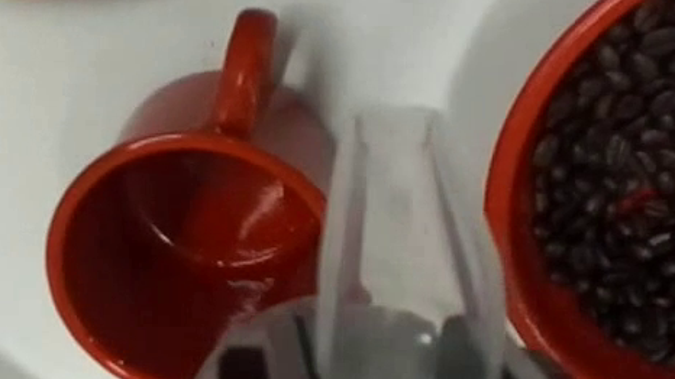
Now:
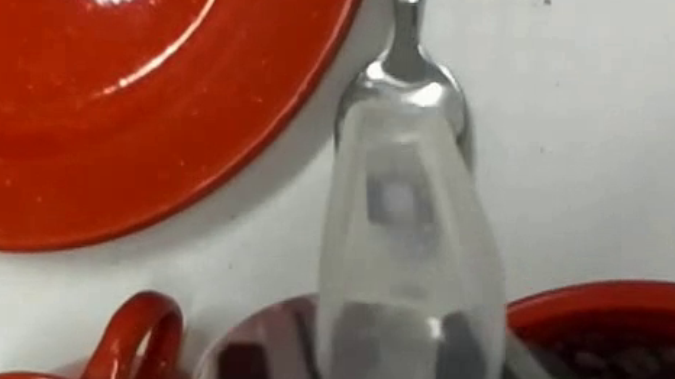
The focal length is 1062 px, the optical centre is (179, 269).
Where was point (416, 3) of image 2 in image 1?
out of view
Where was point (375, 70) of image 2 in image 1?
out of view
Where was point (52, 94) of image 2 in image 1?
out of view
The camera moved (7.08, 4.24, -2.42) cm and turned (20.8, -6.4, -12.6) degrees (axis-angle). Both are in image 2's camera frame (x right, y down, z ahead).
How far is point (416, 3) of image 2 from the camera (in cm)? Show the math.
Same point in image 1: out of view, so can't triangulate
Estimated depth ≈ 35.2 cm
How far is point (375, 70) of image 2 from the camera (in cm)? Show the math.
Same point in image 1: out of view, so can't triangulate
Estimated depth ≈ 35.3 cm
